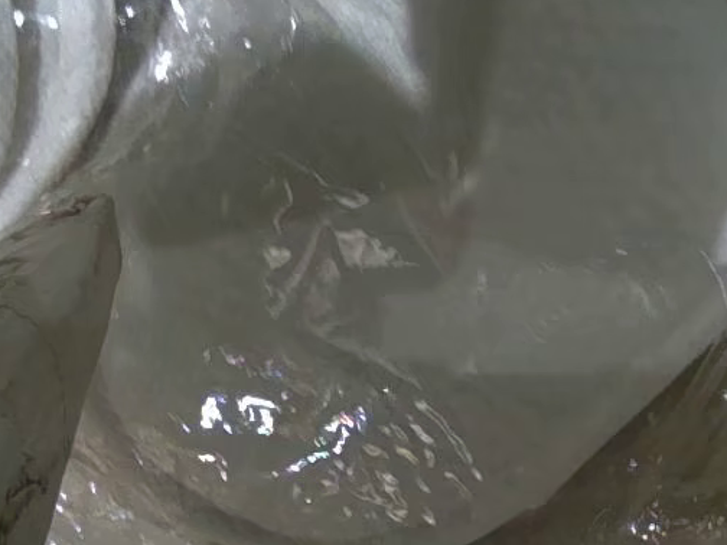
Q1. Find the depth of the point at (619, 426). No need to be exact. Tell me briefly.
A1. About 15 cm.

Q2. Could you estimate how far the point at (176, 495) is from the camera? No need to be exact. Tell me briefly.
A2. Estimated at 16 cm.

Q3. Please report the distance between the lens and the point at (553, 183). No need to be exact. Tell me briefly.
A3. I'd estimate 13 cm.

